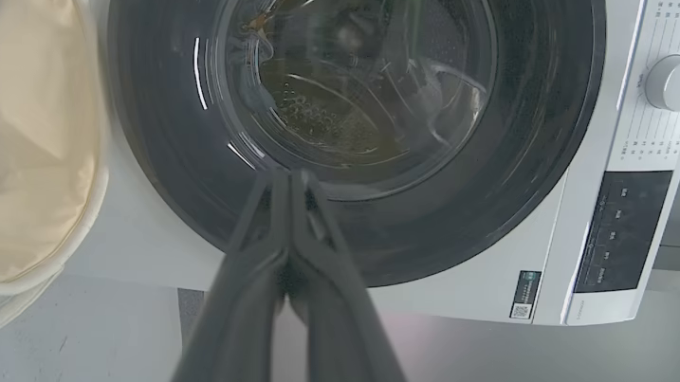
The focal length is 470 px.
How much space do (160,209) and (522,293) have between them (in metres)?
0.447

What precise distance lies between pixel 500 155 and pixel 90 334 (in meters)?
0.866

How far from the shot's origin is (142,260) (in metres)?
0.593

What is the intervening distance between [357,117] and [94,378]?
2.747 ft

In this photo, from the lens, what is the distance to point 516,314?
0.596 metres

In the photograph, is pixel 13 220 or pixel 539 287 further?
pixel 539 287

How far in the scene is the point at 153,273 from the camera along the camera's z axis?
0.600 m

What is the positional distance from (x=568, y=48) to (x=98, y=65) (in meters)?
0.481

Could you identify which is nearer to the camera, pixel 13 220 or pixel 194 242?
pixel 13 220

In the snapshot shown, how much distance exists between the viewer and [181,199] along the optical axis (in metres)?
0.507

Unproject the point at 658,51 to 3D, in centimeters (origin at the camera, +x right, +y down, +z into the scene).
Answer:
(32.3, -14.1, 47.3)

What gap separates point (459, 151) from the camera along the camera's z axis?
1.662ft

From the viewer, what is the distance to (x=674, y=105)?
48.2cm

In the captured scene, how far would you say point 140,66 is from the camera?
453 mm

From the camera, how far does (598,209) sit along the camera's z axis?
547 millimetres

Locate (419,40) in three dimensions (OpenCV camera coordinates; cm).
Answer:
(8.5, -16.1, 48.7)

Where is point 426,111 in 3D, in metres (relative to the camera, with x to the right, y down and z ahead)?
(0.094, -0.087, 0.509)

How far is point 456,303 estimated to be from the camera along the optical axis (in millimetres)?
596

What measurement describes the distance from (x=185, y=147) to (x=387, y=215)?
23.5cm

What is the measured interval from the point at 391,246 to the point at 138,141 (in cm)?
29.8
